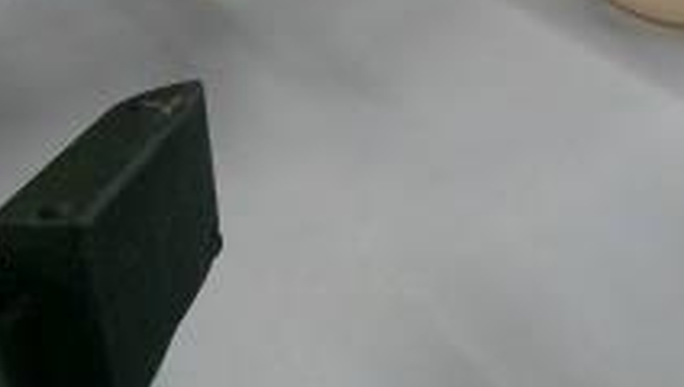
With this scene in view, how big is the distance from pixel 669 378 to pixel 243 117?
165mm

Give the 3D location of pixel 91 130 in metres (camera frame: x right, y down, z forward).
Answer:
(-0.031, -0.008, 0.091)

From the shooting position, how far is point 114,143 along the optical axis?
8.7 cm

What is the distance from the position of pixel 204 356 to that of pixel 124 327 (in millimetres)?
121

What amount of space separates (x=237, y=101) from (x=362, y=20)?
0.063 metres

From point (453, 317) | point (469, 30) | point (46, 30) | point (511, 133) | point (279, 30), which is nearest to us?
point (453, 317)

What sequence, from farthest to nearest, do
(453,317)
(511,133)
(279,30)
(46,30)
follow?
1. (46,30)
2. (279,30)
3. (511,133)
4. (453,317)

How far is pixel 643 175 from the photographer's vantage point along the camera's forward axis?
20.4 centimetres

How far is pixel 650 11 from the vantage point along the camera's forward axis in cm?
24.1

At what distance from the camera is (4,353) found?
0.066 meters

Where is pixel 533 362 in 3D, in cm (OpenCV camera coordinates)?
(4.8, 4.2, 17.5)

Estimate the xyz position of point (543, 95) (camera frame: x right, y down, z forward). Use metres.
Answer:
(0.070, -0.034, 0.236)

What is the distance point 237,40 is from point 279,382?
6.14 inches

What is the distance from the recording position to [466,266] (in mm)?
197

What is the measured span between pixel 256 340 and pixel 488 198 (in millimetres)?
79

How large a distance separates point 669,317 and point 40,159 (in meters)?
0.218

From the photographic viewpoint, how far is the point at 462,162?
0.731ft

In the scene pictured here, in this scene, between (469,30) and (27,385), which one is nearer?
(27,385)

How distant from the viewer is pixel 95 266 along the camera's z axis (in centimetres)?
7.4

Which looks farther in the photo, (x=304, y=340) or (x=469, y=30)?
(x=469, y=30)

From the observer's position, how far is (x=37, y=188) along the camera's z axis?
0.258 ft

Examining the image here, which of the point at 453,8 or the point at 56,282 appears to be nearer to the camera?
the point at 56,282

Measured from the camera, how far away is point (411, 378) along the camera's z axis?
0.179 m
